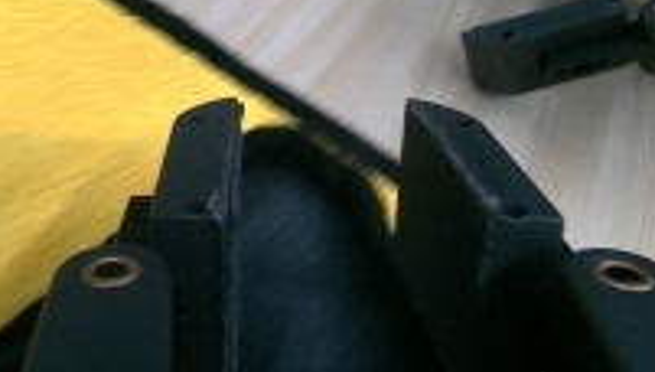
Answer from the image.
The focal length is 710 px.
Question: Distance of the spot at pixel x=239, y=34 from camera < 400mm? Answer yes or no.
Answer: yes

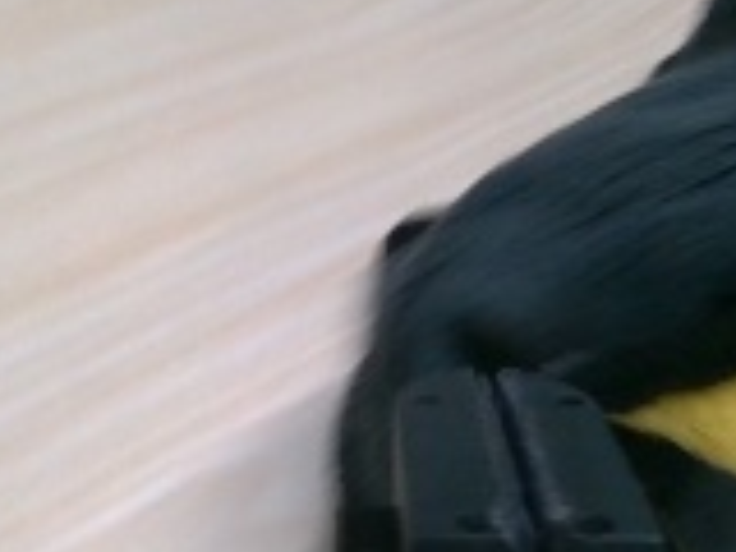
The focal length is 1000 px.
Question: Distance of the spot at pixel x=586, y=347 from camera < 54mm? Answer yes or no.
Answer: no

